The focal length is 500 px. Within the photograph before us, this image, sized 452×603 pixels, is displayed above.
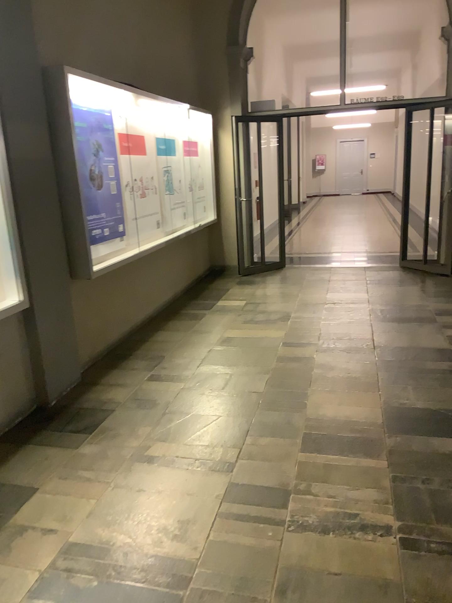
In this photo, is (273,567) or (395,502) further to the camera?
(395,502)

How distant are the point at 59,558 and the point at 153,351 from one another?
7.80 ft

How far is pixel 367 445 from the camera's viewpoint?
106 inches

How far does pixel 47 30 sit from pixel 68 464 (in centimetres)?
280

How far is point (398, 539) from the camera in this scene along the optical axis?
2.03 meters

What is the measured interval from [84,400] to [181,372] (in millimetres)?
744

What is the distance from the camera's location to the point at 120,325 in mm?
4566

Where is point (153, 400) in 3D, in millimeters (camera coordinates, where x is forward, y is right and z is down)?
(3375, -486, 712)

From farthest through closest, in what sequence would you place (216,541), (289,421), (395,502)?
(289,421) → (395,502) → (216,541)

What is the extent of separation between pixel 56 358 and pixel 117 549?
163 cm

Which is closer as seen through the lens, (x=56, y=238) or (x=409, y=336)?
(x=56, y=238)

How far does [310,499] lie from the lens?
229cm

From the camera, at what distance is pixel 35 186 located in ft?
10.2

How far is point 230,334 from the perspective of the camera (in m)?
4.58

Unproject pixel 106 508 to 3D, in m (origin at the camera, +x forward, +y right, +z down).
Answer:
(2.29, -0.55, 0.98)

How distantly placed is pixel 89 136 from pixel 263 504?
297 centimetres

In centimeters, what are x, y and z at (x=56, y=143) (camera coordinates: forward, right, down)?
(337, -113, -102)

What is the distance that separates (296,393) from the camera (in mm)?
3354

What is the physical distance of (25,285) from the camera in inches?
119

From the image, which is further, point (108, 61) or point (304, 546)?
point (108, 61)

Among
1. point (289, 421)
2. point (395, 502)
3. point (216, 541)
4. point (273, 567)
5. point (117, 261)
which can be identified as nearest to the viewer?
point (273, 567)

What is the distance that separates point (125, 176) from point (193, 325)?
5.05 feet

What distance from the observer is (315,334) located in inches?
177
